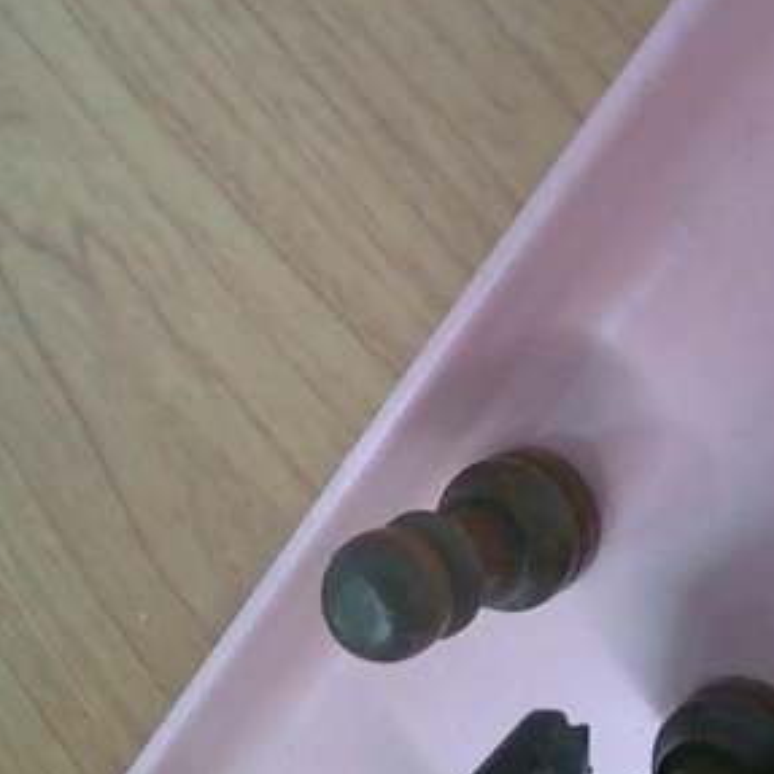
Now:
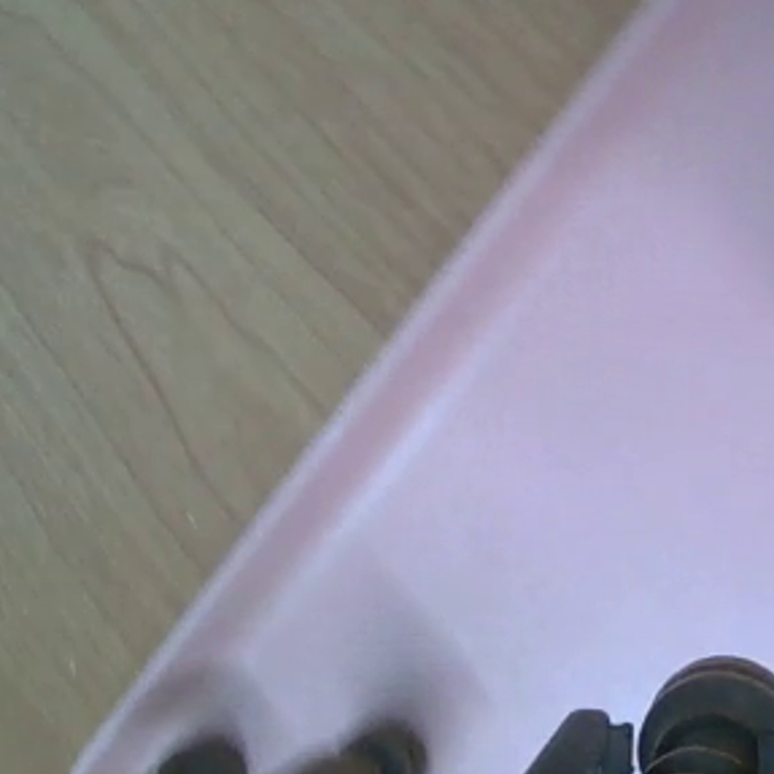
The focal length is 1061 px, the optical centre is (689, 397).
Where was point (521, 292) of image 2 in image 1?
[599, 318]
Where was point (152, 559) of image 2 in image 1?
[96, 659]
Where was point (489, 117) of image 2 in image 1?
[540, 9]
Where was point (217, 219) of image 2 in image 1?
[141, 177]
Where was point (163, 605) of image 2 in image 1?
[114, 723]
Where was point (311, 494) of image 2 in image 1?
[282, 624]
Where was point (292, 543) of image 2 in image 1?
[265, 681]
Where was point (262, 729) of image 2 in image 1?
out of view
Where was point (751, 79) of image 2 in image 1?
out of view
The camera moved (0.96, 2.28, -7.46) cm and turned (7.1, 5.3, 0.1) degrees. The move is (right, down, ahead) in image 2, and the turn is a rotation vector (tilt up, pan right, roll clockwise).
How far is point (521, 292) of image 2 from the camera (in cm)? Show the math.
Same point in image 1: (599, 318)
Lens distortion: small
Corrected for the turn = (599, 318) rotated by (-7.1, -5.3, -0.1) degrees = (499, 450)
Parallax in y = 450 - 292 = 158 px
Pixels from centre = 450 - 397 = 53 px
Depth = (focal length * move down - pixels from centre * move ahead) / parallax = (1061 * 2.28 - 53 * (-7.46)) / 158 = (2419.08 - (-395.38)) / 158 = 2814.46 / 158 = 17.8 cm
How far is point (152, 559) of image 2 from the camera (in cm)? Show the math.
Same point in image 1: (96, 659)
Lens distortion: small
Corrected for the turn = (96, 659) rotated by (-7.1, -5.3, -0.1) degrees = (-68, 826)
Parallax in y = 826 - 559 = 267 px
Pixels from centre = 826 - 397 = 429 px
Depth = (focal length * move down - pixels from centre * move ahead) / parallax = (1061 * 2.28 - 429 * (-7.46)) / 267 = (2419.08 - (-3200.34)) / 267 = 5619.42 / 267 = 21.0 cm
